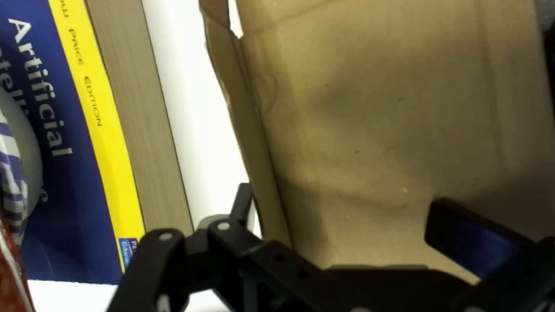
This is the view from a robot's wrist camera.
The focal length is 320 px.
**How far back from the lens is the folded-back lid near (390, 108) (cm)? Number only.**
15.1

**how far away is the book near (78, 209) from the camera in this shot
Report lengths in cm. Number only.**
20.7

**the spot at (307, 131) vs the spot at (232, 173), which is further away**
spot at (232, 173)

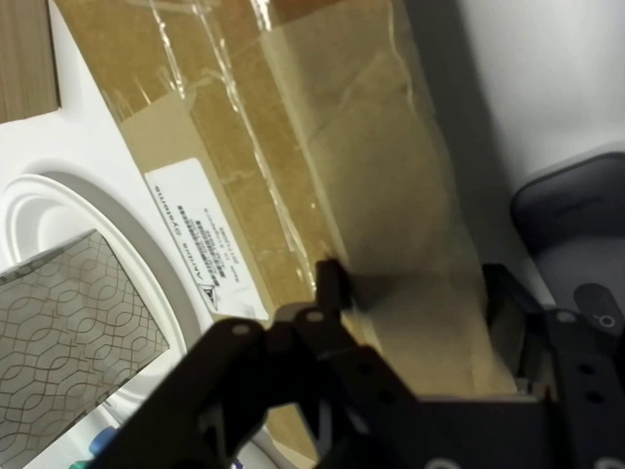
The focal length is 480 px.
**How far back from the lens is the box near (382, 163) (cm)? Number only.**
14.1

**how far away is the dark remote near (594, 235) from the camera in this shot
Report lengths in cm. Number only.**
16.9

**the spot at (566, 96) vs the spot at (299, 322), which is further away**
spot at (566, 96)

